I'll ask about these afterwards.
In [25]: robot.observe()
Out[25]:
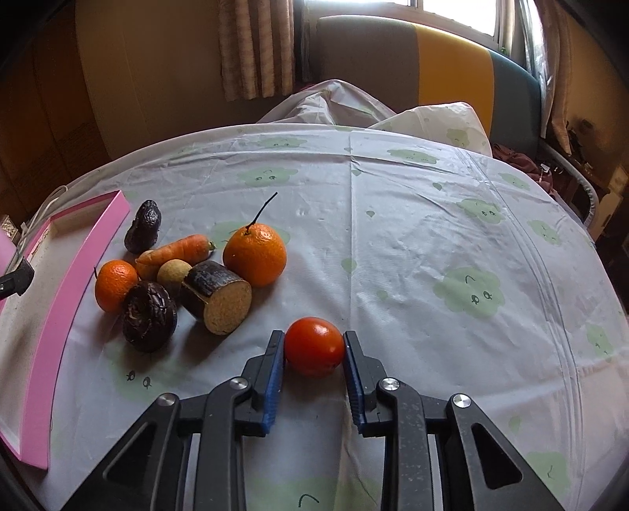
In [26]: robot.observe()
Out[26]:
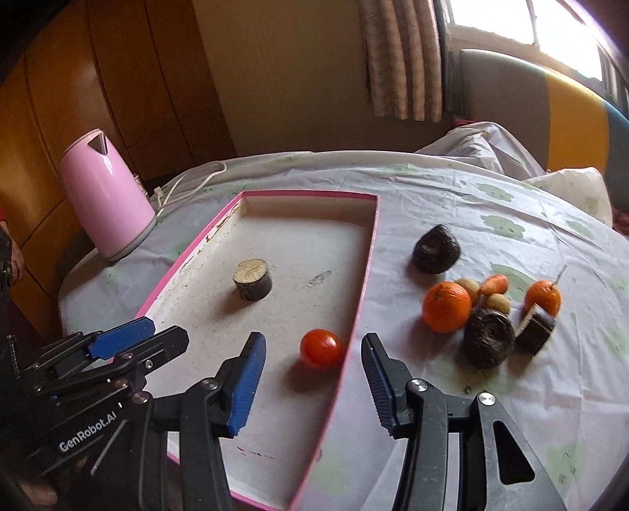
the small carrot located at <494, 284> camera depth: 161mm
